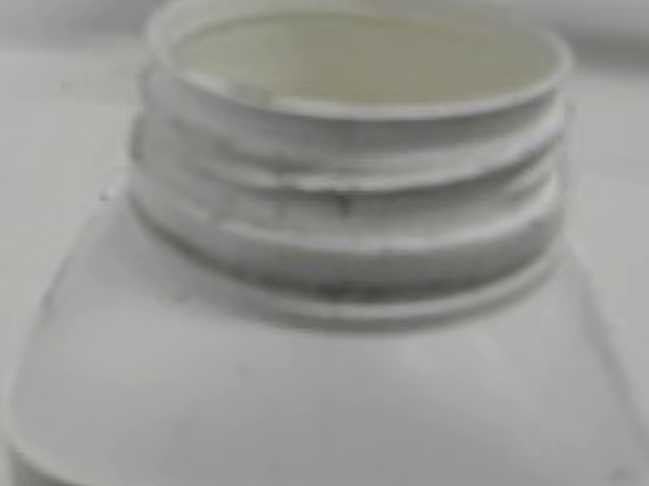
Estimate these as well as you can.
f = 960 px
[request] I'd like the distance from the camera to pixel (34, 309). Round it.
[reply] 22 cm
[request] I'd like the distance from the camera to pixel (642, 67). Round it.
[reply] 35 cm
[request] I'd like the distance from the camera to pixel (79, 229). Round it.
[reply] 25 cm
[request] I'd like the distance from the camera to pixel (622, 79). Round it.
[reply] 34 cm
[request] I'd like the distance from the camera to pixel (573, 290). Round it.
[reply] 23 cm
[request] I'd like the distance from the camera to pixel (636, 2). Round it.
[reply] 40 cm
